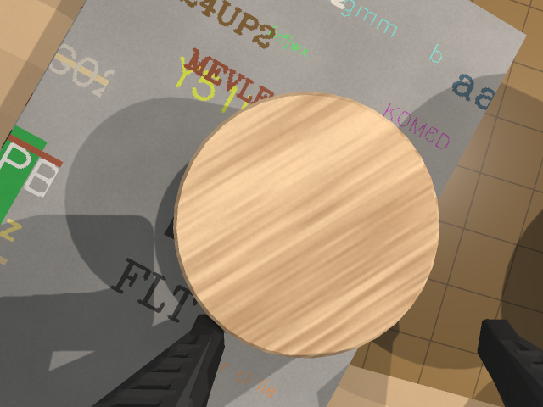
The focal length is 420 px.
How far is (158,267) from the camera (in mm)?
135

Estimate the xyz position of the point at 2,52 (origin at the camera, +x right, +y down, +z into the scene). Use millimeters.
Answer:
(-91, -51, 151)

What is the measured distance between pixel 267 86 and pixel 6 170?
84 mm

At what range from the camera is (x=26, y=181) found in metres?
0.135

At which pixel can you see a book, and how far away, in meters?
[118,158], 0.135 meters

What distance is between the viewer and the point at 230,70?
0.440ft

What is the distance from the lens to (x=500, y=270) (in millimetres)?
148

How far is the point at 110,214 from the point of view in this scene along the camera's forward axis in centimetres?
13.5

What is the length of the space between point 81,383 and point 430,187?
0.120m

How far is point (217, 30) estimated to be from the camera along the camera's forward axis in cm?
13.4

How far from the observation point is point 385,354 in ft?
0.489

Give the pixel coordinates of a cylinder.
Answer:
(306, 225)

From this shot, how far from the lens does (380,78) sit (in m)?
0.133

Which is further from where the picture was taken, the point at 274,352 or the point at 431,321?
the point at 431,321

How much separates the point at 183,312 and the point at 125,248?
0.027m

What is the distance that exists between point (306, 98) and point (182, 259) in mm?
45

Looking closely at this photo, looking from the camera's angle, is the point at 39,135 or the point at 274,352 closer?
the point at 274,352

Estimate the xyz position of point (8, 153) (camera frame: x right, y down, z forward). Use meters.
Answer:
(-0.080, -0.015, 0.135)
